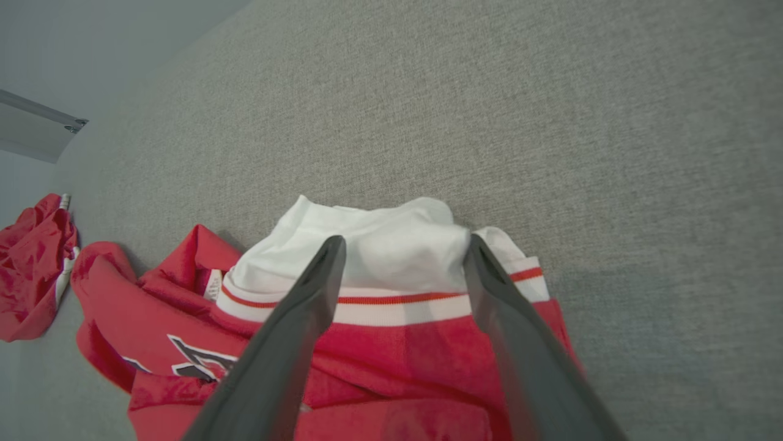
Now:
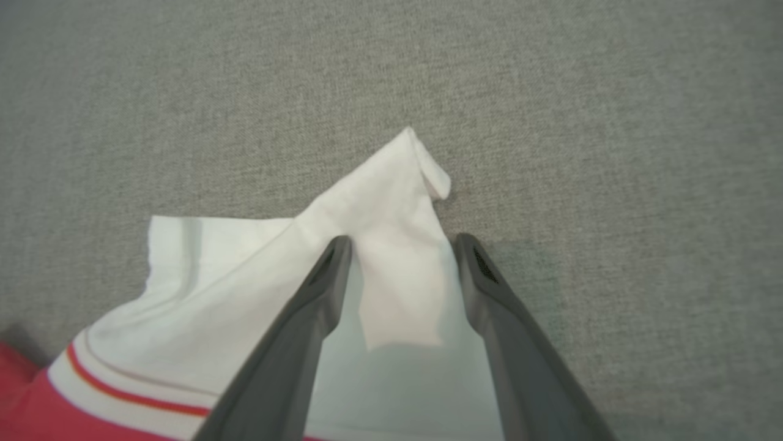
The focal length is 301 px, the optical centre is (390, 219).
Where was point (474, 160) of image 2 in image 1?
[531, 72]
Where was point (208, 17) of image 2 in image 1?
[333, 21]
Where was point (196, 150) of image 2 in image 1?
[335, 103]
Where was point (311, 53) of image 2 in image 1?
[406, 28]
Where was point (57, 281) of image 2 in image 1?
[250, 198]
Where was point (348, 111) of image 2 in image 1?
[436, 59]
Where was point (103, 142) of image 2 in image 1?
[273, 111]
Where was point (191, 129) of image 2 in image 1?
[330, 92]
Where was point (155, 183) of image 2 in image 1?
[310, 128]
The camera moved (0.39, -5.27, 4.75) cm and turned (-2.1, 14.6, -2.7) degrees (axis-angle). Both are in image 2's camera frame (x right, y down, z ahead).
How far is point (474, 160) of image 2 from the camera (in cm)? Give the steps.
In image 1: (531, 72)
Lens distortion: small
With the camera's turn undone = (531, 72) rotated by (2.1, -14.6, 2.7) degrees = (454, 76)
Parallax in y = 76 - 160 = -84 px
Pixels from centre = 76 - 219 = -143 px
Depth = (focal length * move down - pixels from centre * move ahead) / parallax = (301 * (-5.27) - (-143) * 4.75) / (-84) = (-1586.27 - (-679.25)) / (-84) = -907.02 / (-84) = 10.8 cm
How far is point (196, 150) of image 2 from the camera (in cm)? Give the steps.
In image 1: (335, 103)
Lens distortion: small
With the camera's turn undone = (335, 103) rotated by (2.1, -14.6, 2.7) degrees = (255, 75)
Parallax in y = 75 - 150 = -75 px
Pixels from centre = 75 - 219 = -144 px
Depth = (focal length * move down - pixels from centre * move ahead) / parallax = (301 * (-5.27) - (-144) * 4.75) / (-75) = (-1586.27 - (-684)) / (-75) = -902.27 / (-75) = 12.0 cm
